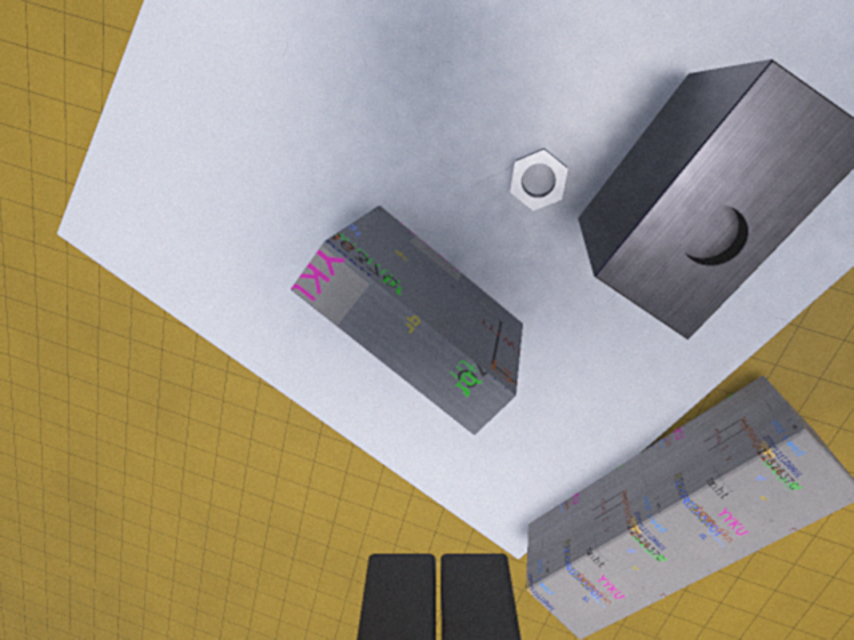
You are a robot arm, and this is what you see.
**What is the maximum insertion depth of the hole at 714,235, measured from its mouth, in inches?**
0.3

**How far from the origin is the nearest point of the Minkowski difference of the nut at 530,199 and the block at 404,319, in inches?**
1.6

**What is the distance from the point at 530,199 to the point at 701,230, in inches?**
3.0

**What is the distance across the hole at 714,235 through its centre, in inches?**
0.6

